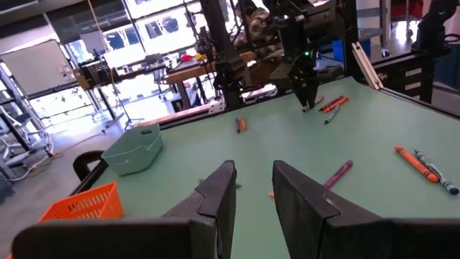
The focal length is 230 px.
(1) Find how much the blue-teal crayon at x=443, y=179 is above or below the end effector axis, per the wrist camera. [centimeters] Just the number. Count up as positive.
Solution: -10.3
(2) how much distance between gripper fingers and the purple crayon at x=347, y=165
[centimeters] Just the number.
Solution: 31.2
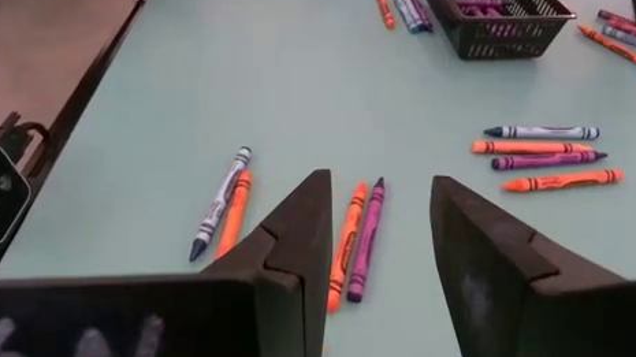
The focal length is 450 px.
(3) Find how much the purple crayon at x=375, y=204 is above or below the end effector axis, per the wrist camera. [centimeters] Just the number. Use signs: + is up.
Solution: -9.3
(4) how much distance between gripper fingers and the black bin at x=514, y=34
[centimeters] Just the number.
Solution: 34.5
